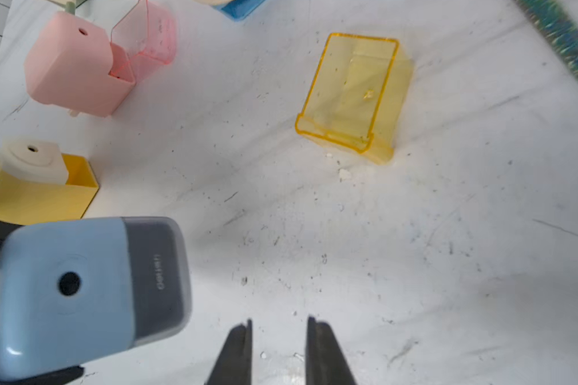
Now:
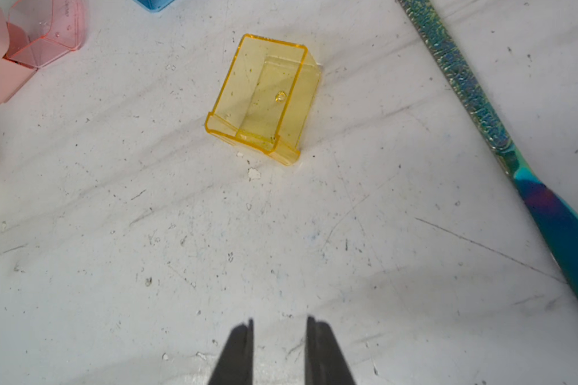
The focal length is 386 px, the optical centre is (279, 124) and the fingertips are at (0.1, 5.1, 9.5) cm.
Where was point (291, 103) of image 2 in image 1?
[383, 100]
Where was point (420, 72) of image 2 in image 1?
[530, 58]
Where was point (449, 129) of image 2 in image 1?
[570, 118]
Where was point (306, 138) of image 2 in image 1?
[399, 136]
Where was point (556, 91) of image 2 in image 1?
out of view
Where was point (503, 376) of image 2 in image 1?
out of view
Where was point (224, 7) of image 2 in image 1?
[306, 8]
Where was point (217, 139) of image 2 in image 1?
[306, 140]
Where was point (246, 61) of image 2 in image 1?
[333, 60]
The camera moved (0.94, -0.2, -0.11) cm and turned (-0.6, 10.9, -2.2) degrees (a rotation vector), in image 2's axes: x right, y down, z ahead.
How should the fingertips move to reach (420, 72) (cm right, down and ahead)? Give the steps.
Same point in image 1: (530, 58)
Lens distortion: small
With the camera's turn undone = (530, 58) rotated by (0.6, -10.9, 2.2) degrees = (438, 68)
Disparity in x = 438 - 420 = 18 px
Pixels from centre = 438 - 279 = 159 px
Depth = (focal length × move right - pixels from centre × move ahead) / disparity = (386 × 0.94 - 159 × (-0.11)) / 18 = (362.84 - (-17.49)) / 18 = 380.33 / 18 = 21.1 cm
Right of the camera ≈ 7.7 cm
Down from the camera ≈ -2.6 cm
Offset = (right, down, depth) - fingertips = (7.7, -2.6, 21.1) - (0.1, 5.1, 9.5) = (7.6, -7.7, 11.6) cm
Would the fingertips close on that exact spot? no
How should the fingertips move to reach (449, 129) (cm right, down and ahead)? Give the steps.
Same point in image 1: (570, 118)
Lens distortion: small
With the camera's turn undone = (570, 118) rotated by (0.6, -10.9, 2.2) degrees = (468, 123)
Disparity in x = 468 - 449 = 19 px
Pixels from centre = 468 - 279 = 189 px
Depth = (focal length × move right - pixels from centre × move ahead) / disparity = (386 × 0.94 - 189 × (-0.11)) / 19 = (362.84 - (-20.79)) / 19 = 383.63 / 19 = 20.2 cm
Right of the camera = (x - centre x) × depth / focal length = (449 - 279) × 20.2 / 386 = 8.9 cm
Down from the camera = (y - centre y) × depth / focal length = (129 - 124) × 20.2 / 386 = 0.3 cm
Offset = (right, down, depth) - fingertips = (8.9, 0.3, 20.2) - (0.1, 5.1, 9.5) = (8.8, -4.8, 10.7) cm
Would the fingertips close on that exact spot? no
